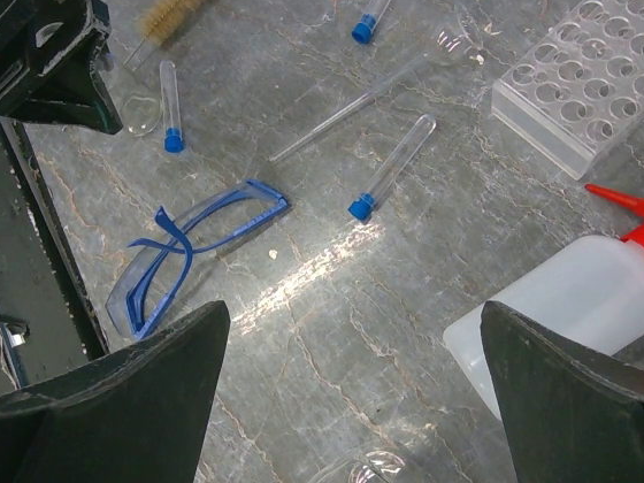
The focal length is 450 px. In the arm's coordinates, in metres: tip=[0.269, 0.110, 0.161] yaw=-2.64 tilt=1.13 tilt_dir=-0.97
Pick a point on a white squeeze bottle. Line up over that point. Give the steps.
White squeeze bottle: at (597, 292)
Going straight down, the gripper lands at: (405, 342)
Error right in the picture: about 0.103 m
Error up in the picture: about 0.019 m
Picture right, in the arm's axes = (cos(yaw), sin(yaw)) = (cos(-2.64), sin(-2.64)) = (-0.877, -0.481)
Picture up, in the arm's axes = (-sin(yaw), cos(yaw)) = (0.481, -0.877)
Move = error right * picture right + error up * picture up = 0.103 * (-0.877, -0.481) + 0.019 * (0.481, -0.877) = (-0.081, -0.066) m
Goal = tip + move = (0.269, 0.110) + (-0.081, -0.066) = (0.188, 0.044) m
Length of the move = sqrt((-0.081)^2 + (-0.066)^2) = 0.104 m
Lined up before the move (within 0.02 m)? 0.104 >= 0.02, so no
